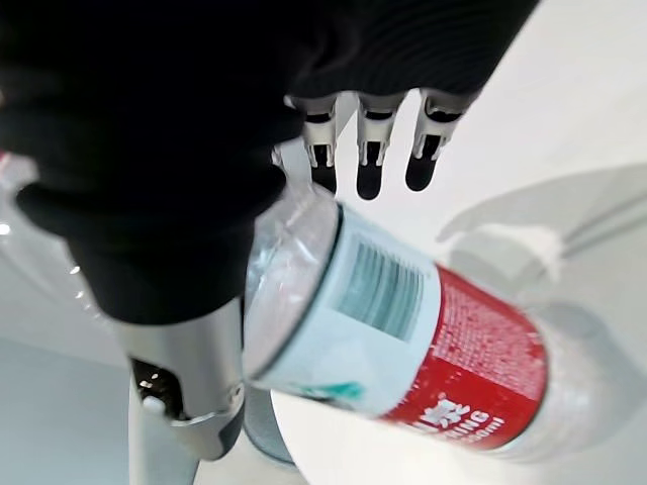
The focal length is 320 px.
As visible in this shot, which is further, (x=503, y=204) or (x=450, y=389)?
(x=503, y=204)

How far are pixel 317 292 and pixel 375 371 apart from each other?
0.095 feet

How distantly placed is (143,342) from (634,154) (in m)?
0.23

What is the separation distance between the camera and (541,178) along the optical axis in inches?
7.62

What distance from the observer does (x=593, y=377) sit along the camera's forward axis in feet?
0.41

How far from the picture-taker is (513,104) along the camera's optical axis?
0.24m

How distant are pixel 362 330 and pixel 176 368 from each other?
0.04 meters

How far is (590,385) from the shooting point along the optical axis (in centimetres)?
12.4

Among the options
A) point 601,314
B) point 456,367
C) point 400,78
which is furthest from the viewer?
point 601,314

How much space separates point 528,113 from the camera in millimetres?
222

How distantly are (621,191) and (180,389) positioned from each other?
0.687 ft

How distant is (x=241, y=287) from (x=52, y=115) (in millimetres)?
41

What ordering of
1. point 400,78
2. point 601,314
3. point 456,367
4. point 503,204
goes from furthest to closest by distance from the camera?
point 503,204 > point 601,314 > point 456,367 > point 400,78

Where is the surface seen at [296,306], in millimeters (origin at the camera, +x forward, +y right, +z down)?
(77, -3, 12)

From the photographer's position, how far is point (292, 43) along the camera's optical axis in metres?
0.05

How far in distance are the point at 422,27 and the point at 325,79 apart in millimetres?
22

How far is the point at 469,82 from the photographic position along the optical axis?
2.79 inches

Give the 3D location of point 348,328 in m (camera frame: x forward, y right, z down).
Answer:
(0.081, 0.010, 0.018)

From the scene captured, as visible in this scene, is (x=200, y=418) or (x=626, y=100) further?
(x=626, y=100)

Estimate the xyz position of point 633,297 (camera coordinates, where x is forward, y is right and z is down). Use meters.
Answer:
(0.133, 0.137, 0.017)

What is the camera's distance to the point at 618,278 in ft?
0.46

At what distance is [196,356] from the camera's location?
67mm

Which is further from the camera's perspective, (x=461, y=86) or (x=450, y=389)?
(x=450, y=389)
